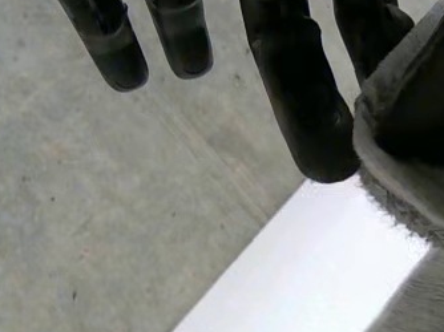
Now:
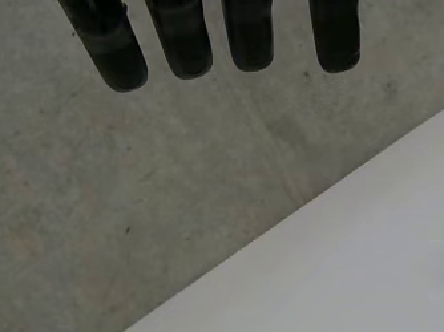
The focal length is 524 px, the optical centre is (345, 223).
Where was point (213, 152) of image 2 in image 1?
[154, 182]
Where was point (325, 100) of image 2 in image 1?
[263, 102]
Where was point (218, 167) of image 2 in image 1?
[164, 199]
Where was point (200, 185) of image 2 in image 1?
[147, 223]
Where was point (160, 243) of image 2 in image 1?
[116, 301]
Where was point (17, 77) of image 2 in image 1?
out of view
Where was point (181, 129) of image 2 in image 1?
[110, 164]
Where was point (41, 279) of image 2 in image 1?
out of view
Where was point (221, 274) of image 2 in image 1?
[198, 318]
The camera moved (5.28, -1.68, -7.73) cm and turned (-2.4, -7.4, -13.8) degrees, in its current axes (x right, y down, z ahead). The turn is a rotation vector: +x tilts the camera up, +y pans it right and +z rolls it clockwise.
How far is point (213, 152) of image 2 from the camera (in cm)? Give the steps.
Same point in image 1: (154, 182)
Lens distortion: small
Without the rotation = (154, 182) rotated by (2.4, 7.4, 13.8) degrees = (243, 127)
Disparity in x = 243 - 213 = 30 px
Pixels from centre = 243 - 345 = -102 px
Depth = (focal length * move right - pixels from centre * move ahead) / disparity = (524 * 5.28 - (-102) * (-7.73)) / 30 = (2766.72 - 788.46) / 30 = 1978.26 / 30 = 65.9 cm
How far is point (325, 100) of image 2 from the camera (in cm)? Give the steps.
Same point in image 1: (263, 102)
Lens distortion: small
Without the rotation = (263, 102) rotated by (2.4, 7.4, 13.8) degrees = (364, 72)
Disparity in x = 364 - 325 = 39 px
Pixels from centre = 364 - 345 = 19 px
Depth = (focal length * move right - pixels from centre * move ahead) / disparity = (524 * 5.28 - 19 * (-7.73)) / 39 = (2766.72 - (-146.87)) / 39 = 2913.59 / 39 = 74.7 cm
